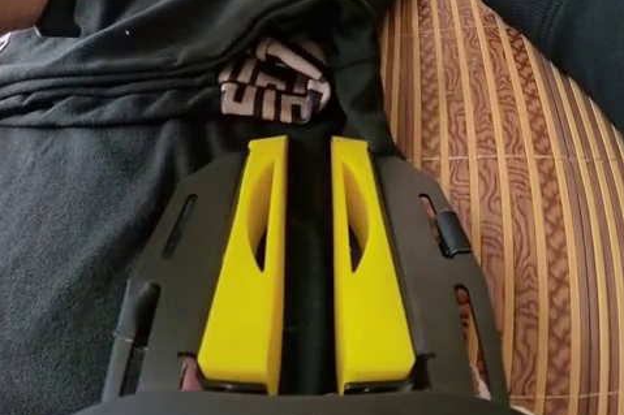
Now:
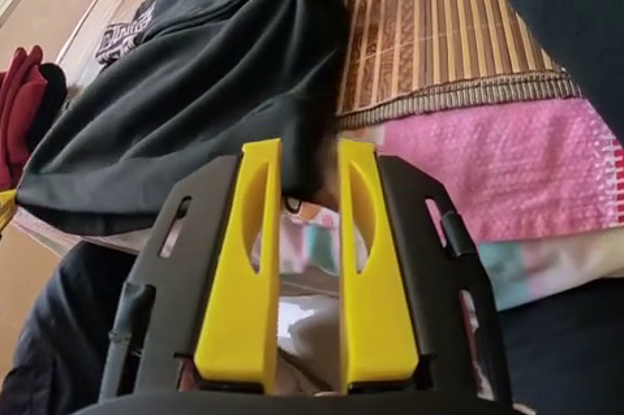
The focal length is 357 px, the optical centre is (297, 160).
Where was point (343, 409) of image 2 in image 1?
on the gripper
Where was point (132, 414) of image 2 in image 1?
on the gripper
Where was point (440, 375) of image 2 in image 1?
on the gripper
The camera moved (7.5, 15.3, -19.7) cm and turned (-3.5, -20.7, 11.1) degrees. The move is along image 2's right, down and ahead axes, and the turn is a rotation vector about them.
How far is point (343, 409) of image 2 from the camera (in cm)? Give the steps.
In image 1: it moves with the camera, so can't triangulate
Depth ≈ 4.8 cm
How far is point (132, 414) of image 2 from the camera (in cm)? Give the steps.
In image 1: it moves with the camera, so can't triangulate
Depth ≈ 4.5 cm
